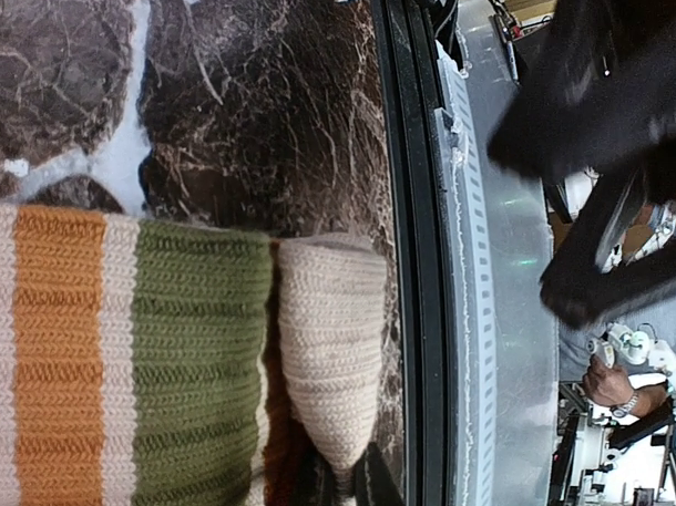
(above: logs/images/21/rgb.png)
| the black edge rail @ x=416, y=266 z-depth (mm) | 173 |
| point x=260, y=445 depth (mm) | 79 |
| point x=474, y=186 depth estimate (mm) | 246 |
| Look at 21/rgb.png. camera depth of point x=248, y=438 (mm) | 72 |
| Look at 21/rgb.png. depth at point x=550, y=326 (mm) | 469 |
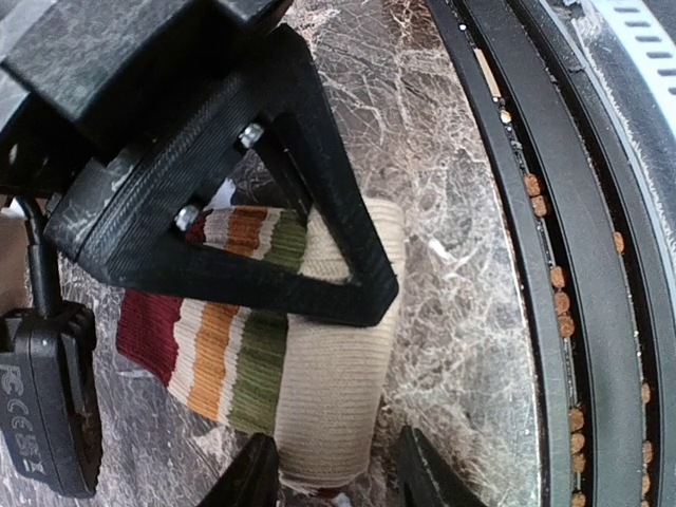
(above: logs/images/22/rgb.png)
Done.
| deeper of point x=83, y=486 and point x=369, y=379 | point x=369, y=379 |
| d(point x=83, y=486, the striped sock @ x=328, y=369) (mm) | 77 |
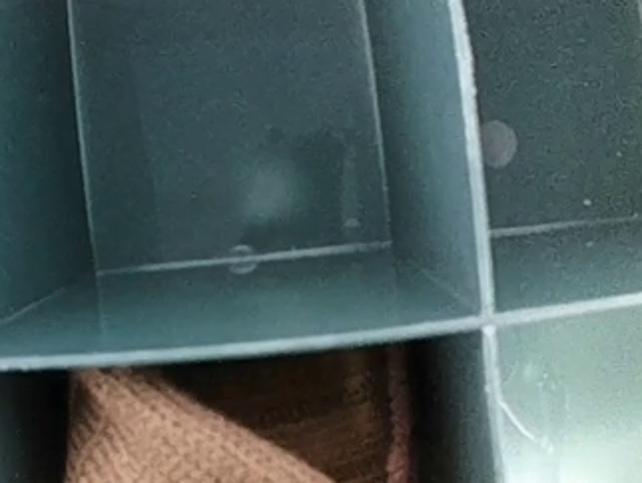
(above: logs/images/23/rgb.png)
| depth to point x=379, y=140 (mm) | 131 |
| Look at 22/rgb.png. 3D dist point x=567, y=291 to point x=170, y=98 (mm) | 132 |
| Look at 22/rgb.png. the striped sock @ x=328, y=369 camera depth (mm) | 101 |
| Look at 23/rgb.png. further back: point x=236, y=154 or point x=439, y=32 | point x=236, y=154 |
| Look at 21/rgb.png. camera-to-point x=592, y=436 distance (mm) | 683 |
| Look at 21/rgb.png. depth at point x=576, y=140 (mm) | 46 |
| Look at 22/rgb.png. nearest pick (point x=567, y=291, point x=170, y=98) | point x=170, y=98 |
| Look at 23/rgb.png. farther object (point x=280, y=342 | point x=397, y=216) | point x=397, y=216 |
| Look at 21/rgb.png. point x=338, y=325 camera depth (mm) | 84 |
